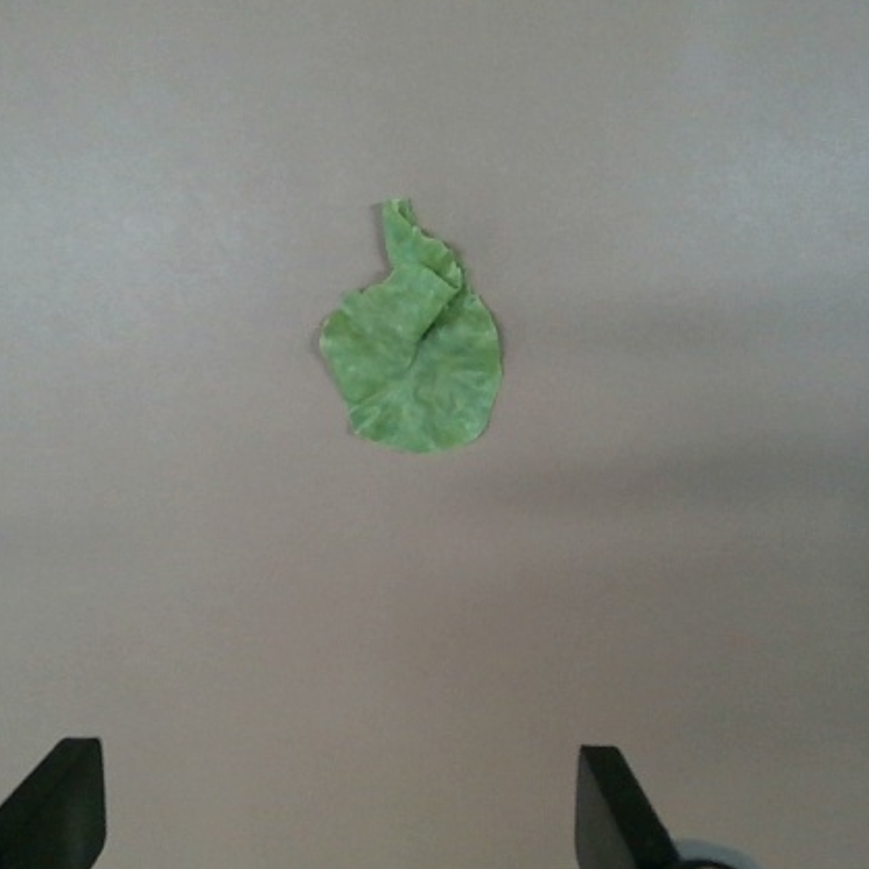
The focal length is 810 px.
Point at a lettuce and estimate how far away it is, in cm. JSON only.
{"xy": [415, 366], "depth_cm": 49.3}
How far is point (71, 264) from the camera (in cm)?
48.2
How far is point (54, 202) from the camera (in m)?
0.473
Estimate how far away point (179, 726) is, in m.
0.558
